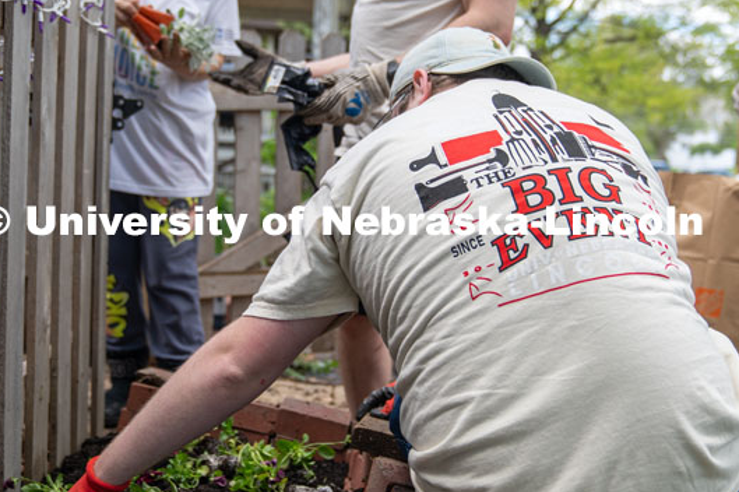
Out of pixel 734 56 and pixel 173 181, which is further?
pixel 734 56

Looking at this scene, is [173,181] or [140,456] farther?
[173,181]

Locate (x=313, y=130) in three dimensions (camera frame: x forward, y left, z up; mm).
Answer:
(3294, 193, 396)

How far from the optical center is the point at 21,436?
260cm

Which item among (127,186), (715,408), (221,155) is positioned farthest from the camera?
(221,155)

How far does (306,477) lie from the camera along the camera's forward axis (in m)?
2.80

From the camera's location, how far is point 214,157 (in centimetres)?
408

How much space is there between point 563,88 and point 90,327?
1884 centimetres

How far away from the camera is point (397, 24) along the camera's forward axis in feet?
10.1

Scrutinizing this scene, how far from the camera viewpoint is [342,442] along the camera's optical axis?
2.92 m

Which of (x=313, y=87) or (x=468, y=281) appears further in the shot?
(x=313, y=87)

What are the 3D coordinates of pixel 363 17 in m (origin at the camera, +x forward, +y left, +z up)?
(3.16, 0.02, 0.76)

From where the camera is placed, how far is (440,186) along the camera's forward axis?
171cm

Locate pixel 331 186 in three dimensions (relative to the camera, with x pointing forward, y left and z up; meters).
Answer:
(1.83, 0.07, 0.11)

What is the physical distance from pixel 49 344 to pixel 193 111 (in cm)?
123

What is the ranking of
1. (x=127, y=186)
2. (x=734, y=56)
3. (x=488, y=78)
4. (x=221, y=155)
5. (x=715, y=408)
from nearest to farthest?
(x=715, y=408) → (x=488, y=78) → (x=127, y=186) → (x=221, y=155) → (x=734, y=56)

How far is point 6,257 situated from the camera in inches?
94.4

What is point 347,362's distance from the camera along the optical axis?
312 centimetres

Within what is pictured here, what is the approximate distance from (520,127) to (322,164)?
3644mm

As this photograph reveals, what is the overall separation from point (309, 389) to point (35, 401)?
206cm

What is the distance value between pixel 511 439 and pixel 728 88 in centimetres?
2959

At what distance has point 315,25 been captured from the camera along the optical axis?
10662 mm

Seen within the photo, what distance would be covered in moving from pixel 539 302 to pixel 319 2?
940cm
